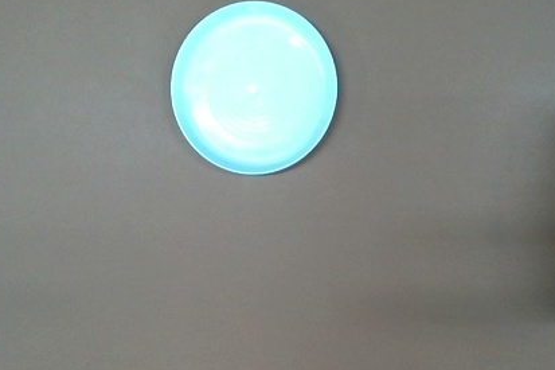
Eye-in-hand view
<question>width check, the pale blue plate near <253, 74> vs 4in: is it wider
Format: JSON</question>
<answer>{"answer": true}</answer>
